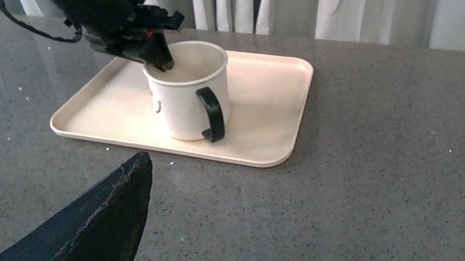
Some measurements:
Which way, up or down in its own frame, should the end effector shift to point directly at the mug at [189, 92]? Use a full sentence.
To aim directly at the mug at [189, 92], the end effector must shift, in its own frame, down.

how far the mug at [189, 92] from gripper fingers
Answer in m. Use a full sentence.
The mug at [189, 92] is located 0.320 m from the end effector's fingertips.

